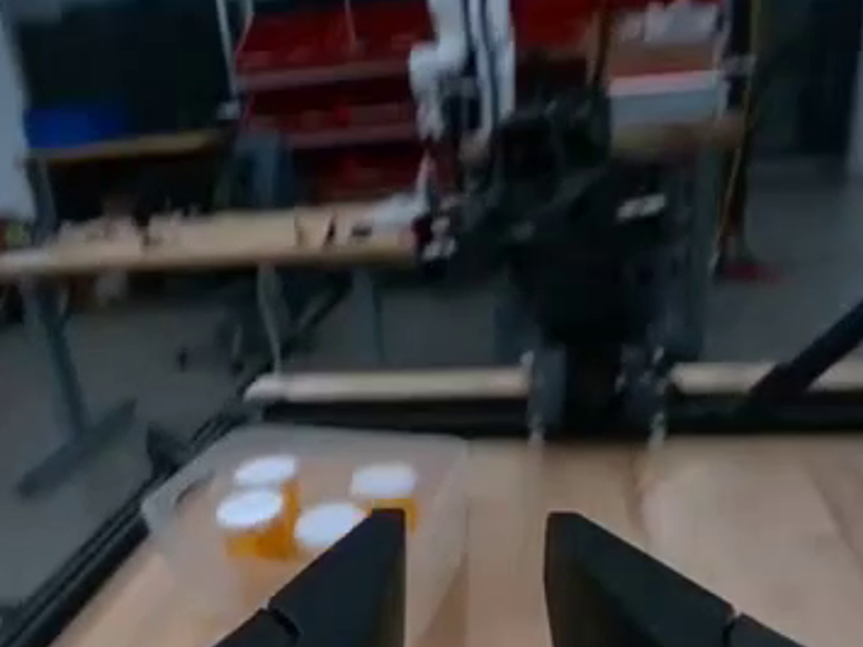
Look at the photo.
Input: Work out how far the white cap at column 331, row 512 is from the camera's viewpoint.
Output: Around 50 cm
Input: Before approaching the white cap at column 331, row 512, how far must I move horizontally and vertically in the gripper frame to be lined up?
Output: 7 cm to the left and 17 cm down
